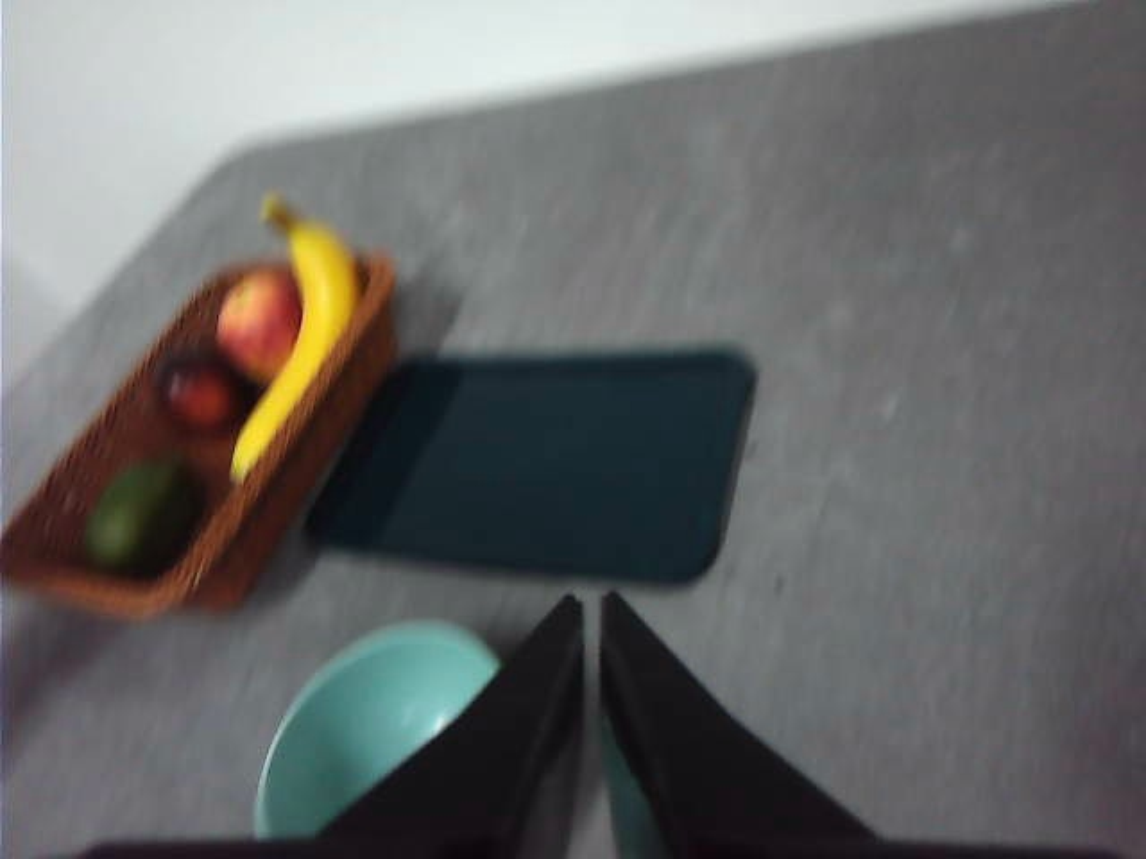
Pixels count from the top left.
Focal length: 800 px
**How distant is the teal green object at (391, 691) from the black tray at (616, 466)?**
7 inches

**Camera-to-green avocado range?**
20 inches

